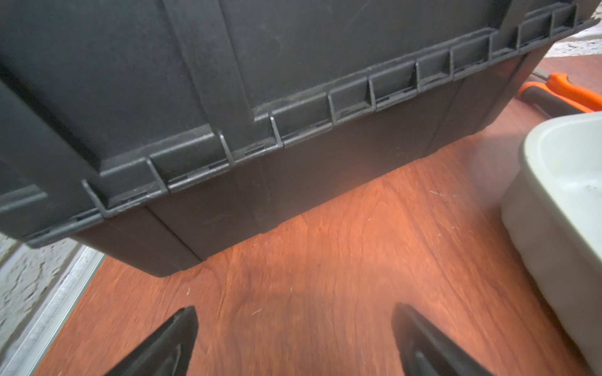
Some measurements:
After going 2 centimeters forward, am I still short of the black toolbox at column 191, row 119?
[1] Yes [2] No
1
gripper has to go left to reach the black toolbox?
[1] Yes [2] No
1
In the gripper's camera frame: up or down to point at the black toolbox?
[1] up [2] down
1
